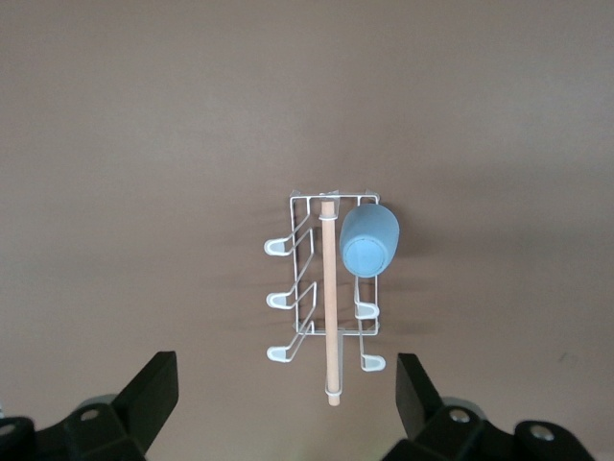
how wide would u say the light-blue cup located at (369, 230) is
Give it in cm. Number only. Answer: 6.7
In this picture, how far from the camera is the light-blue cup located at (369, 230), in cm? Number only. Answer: 43.3
